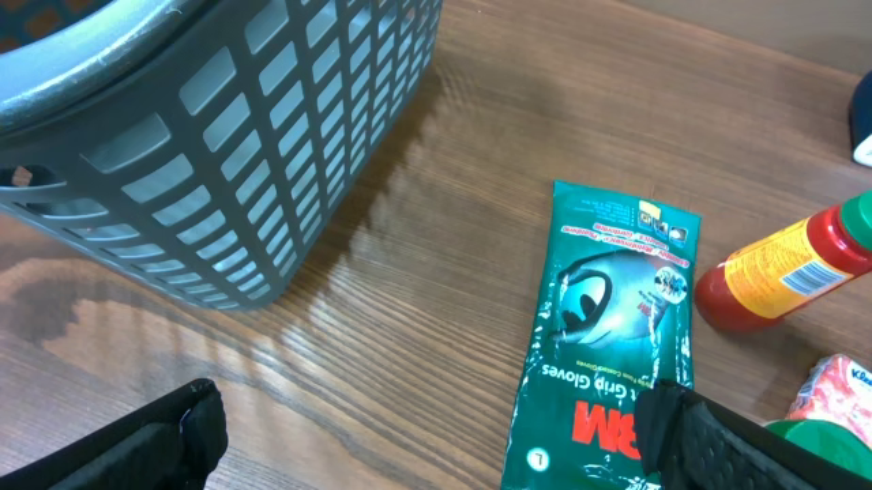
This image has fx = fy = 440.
### I need the teal packet at the green cap located at column 819, row 436. Do I move it left or right in the picture?
right

### Would moving the gripper left take it away from the grey plastic basket located at column 185, row 154? Reply YES or NO.
NO

### Direction in the image for moving the grey plastic basket located at column 185, row 154 to the teal packet? Answer up or down.
down

### Image question: is the green cap located at column 819, row 436 up or down from the teal packet?
down

### Quick one: is the teal packet closer to the lens than the grey plastic basket located at column 185, row 154, or farther?
farther

### to bring the green cap located at column 819, row 436 to the grey plastic basket located at column 185, row 154, closer to camera or farther from camera?
closer

